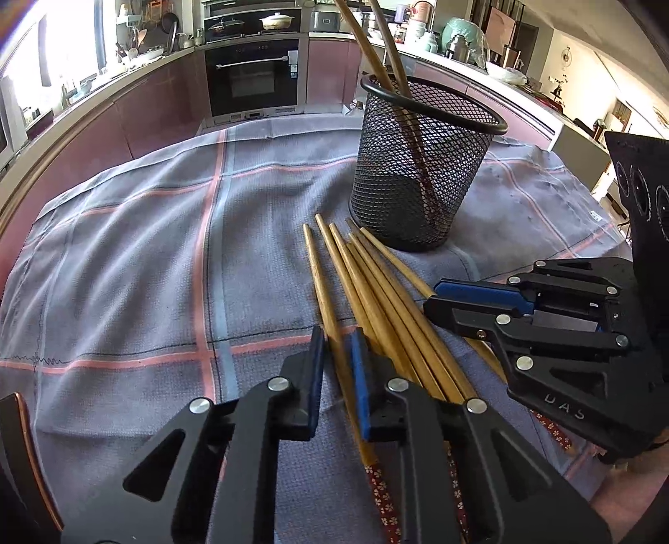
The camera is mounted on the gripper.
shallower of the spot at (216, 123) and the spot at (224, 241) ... spot at (224, 241)
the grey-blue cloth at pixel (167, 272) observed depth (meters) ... 0.133
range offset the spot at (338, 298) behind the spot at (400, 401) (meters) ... 0.067
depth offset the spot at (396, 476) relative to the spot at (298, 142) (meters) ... -0.146
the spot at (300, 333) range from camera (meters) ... 0.125
